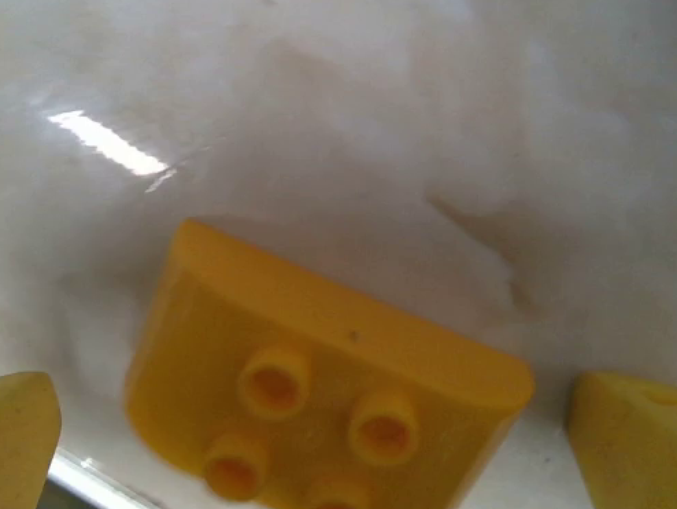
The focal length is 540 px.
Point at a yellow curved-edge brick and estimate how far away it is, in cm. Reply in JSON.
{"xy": [311, 387], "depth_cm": 7.6}
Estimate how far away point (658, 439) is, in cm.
7.1
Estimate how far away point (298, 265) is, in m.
0.091
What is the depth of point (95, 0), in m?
0.084
